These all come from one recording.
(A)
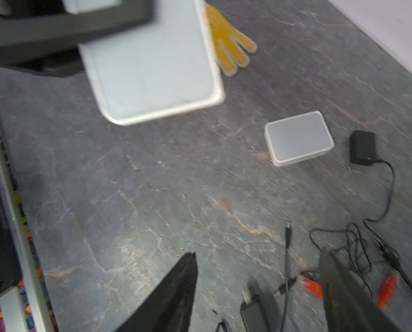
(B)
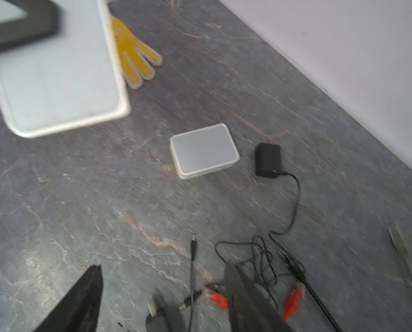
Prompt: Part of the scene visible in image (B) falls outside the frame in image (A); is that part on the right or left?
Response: Right.

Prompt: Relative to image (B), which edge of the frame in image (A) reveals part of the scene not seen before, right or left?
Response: Left.

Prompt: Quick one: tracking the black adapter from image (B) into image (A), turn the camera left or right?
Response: Right.

